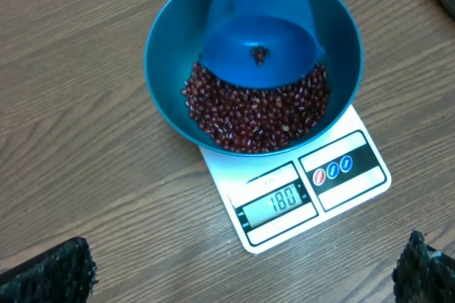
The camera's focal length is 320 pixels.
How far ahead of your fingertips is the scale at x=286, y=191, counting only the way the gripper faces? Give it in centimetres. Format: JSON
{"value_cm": 17.8}
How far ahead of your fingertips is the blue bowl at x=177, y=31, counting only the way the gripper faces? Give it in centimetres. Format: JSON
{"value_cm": 22.5}
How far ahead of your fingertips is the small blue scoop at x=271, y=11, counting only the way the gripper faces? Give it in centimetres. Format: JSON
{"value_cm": 16.6}
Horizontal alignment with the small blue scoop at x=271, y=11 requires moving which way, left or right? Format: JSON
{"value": "right"}
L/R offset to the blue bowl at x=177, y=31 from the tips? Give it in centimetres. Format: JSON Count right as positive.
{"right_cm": -6.4}
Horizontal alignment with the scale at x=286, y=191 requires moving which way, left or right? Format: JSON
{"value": "right"}
